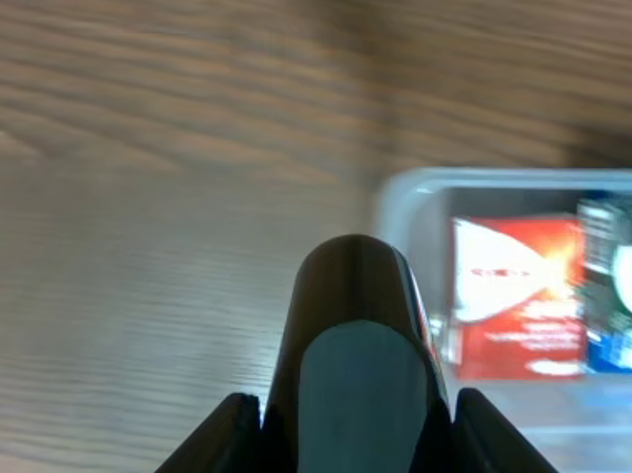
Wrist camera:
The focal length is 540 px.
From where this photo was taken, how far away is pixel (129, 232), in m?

0.301 metres.

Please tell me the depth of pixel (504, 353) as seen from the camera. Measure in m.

0.277 metres.

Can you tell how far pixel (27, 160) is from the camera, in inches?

11.5 inches.

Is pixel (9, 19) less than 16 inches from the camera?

Yes.

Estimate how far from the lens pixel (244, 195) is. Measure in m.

0.299 metres.

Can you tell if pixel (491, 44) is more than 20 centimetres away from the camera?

Yes.

